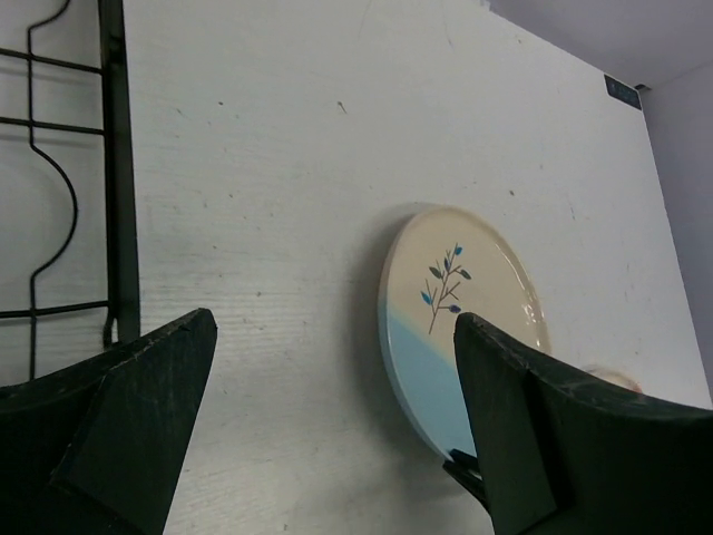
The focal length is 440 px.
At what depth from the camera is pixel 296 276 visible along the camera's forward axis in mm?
290

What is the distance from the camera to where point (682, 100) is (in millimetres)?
699

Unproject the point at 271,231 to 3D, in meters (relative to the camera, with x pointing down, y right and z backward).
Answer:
(-0.026, -0.050, -0.286)

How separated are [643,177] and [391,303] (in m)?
0.541

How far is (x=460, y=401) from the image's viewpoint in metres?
0.336

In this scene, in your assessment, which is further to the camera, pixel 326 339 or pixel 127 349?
pixel 326 339

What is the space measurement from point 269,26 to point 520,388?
31.8 centimetres

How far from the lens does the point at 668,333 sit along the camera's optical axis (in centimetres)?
58.5

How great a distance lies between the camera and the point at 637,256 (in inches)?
22.75

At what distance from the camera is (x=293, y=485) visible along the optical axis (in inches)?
10.31

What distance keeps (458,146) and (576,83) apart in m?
0.292

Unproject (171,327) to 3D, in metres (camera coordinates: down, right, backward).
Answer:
(0.016, -0.050, -0.123)

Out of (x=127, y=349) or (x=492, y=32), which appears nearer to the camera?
(x=127, y=349)

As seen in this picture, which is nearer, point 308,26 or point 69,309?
point 69,309

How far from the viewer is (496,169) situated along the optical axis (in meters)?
0.436

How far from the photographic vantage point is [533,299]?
40.9 cm

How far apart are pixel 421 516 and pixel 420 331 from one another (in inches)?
5.15

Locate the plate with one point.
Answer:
[457,312]
